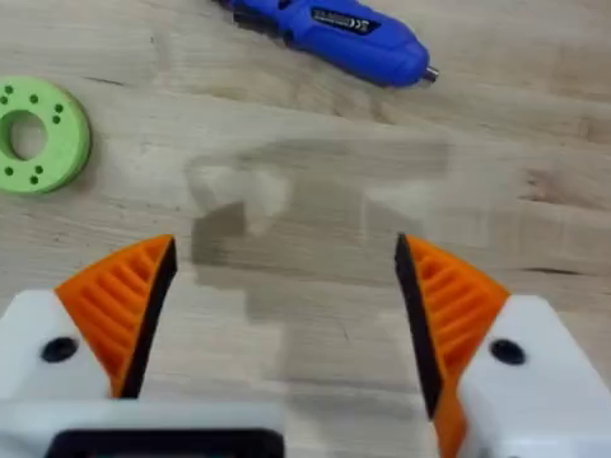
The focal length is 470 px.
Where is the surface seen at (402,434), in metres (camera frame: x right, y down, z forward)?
(0.085, 0.180, 0.417)

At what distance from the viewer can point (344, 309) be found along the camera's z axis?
1.313ft

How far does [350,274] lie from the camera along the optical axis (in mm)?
398

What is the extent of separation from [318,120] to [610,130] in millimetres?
255

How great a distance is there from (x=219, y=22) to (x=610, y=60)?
33.3 centimetres

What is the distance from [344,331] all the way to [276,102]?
0.201 m

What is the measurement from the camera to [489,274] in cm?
41.6

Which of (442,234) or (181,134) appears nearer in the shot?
(181,134)

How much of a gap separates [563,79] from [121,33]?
0.369 m

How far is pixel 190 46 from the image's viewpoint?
1.199ft

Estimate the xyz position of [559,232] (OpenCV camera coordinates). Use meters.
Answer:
(0.221, 0.003, 0.420)

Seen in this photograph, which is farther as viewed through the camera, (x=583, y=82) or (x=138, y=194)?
(x=583, y=82)

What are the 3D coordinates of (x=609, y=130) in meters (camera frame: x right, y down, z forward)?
(0.262, -0.086, 0.418)

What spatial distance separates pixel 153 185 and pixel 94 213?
52 millimetres

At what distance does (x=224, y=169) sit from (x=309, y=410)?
0.714 ft

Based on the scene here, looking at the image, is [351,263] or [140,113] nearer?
[140,113]

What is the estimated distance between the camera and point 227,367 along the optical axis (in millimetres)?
391

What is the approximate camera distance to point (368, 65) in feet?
1.153

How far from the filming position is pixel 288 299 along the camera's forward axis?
393 millimetres

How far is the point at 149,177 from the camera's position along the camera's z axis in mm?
369

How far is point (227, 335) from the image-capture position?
1.274ft
